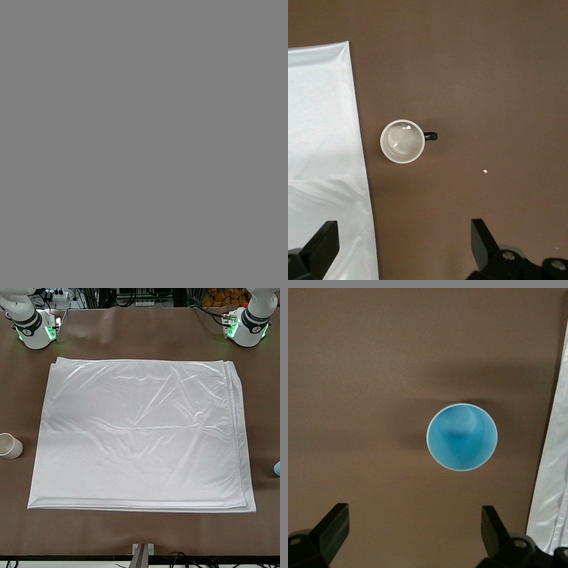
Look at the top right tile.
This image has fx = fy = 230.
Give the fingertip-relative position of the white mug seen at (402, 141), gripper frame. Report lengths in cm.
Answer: left 2.9cm, up 1.0cm, forward 40.8cm
